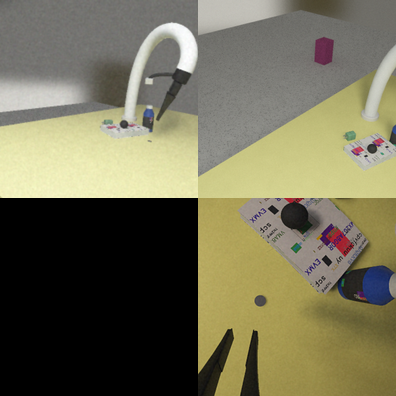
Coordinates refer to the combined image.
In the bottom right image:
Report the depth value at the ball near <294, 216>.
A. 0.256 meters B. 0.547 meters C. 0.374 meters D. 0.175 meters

D. 0.175 meters

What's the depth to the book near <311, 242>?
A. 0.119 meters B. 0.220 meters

B. 0.220 meters

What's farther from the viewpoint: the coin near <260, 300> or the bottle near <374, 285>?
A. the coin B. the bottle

A. the coin

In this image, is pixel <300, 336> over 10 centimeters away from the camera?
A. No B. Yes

B. Yes

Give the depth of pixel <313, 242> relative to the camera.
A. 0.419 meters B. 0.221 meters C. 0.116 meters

B. 0.221 meters

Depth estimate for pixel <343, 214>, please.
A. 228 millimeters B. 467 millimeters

A. 228 millimeters

